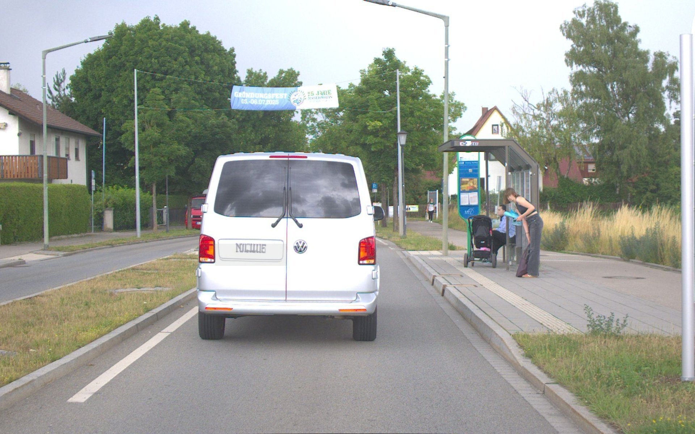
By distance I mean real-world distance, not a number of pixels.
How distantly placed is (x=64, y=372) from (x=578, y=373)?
163 inches

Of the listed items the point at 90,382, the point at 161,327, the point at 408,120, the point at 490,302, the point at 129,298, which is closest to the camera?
the point at 90,382

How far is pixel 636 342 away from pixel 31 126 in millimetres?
57160

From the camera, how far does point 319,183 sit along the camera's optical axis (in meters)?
12.0

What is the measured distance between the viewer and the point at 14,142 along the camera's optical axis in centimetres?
6508

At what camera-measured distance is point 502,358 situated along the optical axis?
11.8 meters

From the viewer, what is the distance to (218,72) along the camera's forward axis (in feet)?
258

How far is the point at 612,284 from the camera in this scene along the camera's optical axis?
2095 cm

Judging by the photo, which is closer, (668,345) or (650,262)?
(668,345)

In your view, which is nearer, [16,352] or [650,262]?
[16,352]

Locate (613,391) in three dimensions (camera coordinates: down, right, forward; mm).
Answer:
(1267, 1904, 8816)

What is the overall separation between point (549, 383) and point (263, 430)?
2.69 m

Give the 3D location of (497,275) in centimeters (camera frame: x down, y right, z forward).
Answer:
(115, 285, 2309)

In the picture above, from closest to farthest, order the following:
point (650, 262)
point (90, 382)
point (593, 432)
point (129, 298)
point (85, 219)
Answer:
point (593, 432) → point (90, 382) → point (129, 298) → point (650, 262) → point (85, 219)

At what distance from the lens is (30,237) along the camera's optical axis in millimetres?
44198

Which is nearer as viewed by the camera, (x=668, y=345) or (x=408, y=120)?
(x=668, y=345)

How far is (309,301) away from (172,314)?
12.7 feet

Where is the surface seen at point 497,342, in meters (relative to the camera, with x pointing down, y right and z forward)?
(1.34, 1.59, 12.88)

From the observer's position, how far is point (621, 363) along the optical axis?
9.78m

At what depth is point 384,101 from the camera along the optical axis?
54437 millimetres

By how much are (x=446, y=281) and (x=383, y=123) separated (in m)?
32.9

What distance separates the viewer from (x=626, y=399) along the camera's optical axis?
8.45 metres

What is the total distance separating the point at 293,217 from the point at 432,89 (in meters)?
44.5
